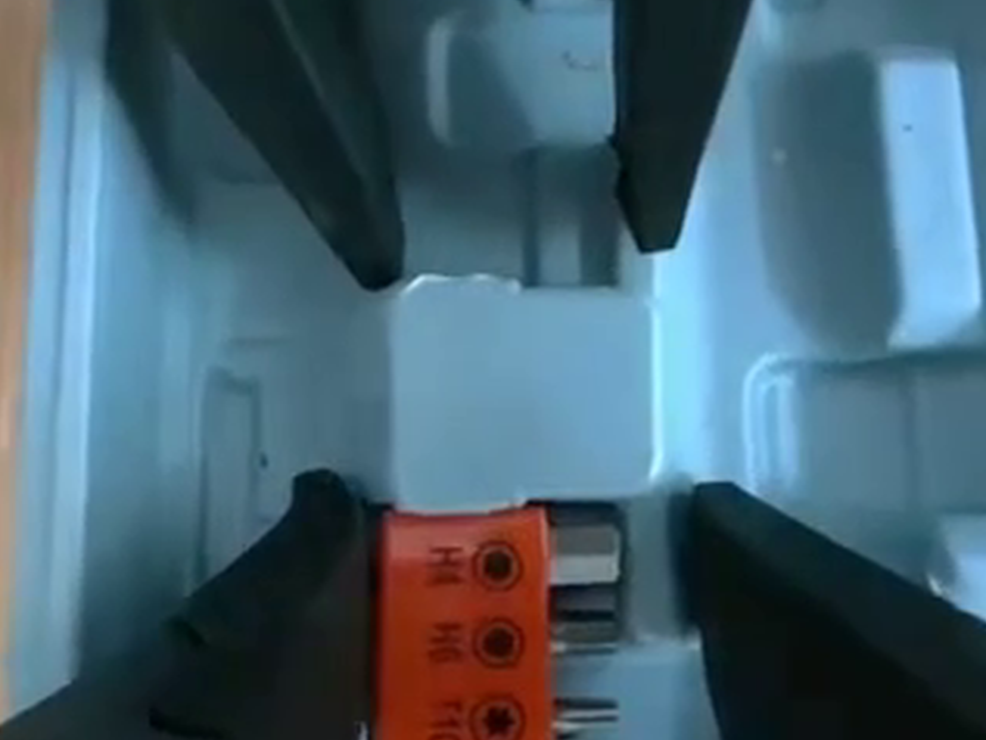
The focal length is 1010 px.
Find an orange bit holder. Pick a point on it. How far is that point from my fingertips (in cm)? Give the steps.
Where the fingertips would meet: at (544, 536), depth: about 10.9 cm
Orange bit holder: at (474, 738), depth: about 9.1 cm
Forward = object depth - fingertip depth = 9.1 - 10.9 = -1.8 cm
Right of the fingertips: about -0.8 cm
Down from the fingertips: about 1.5 cm
Distance = sqrt(forward^2 + right^2 + down^2) = sqrt((-1.8)^2 + (-0.8)^2 + 1.5^2) = 2.5 cm
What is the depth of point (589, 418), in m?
0.095
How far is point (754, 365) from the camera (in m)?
0.102
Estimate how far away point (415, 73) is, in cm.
10.5
